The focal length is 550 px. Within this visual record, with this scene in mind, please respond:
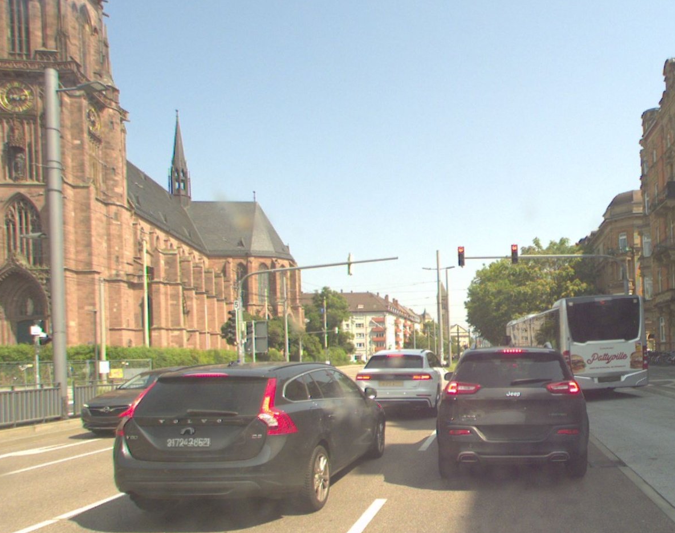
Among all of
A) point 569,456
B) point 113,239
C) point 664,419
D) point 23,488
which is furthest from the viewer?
point 113,239

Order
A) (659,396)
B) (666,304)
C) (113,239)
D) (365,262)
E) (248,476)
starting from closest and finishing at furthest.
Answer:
(248,476)
(659,396)
(365,262)
(666,304)
(113,239)

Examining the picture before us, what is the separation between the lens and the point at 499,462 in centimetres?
594

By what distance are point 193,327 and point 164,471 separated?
259ft

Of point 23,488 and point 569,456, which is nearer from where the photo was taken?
point 569,456

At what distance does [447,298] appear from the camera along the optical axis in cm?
5416

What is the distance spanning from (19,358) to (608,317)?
52.9m

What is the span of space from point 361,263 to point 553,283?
42.0 m

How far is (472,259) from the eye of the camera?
76.9 ft

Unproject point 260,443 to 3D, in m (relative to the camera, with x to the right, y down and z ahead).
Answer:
(-0.64, 1.56, 5.09)

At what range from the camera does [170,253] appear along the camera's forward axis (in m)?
78.4

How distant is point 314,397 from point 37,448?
9.27 m

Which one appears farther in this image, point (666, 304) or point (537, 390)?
point (666, 304)

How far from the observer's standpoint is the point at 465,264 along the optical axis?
23.2 m

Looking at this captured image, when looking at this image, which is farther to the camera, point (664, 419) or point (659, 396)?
point (659, 396)

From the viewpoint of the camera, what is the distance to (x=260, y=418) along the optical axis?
5164mm

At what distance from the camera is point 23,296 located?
229ft

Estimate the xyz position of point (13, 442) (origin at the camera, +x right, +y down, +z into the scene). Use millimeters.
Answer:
(-6529, 3782, 13523)

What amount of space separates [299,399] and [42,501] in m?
3.46

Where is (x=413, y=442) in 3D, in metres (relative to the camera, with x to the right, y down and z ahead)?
(1.33, 3.00, 9.37)

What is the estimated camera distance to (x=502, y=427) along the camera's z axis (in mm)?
5809

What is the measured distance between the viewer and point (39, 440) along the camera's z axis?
14.1 metres

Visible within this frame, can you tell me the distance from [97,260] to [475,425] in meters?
73.3
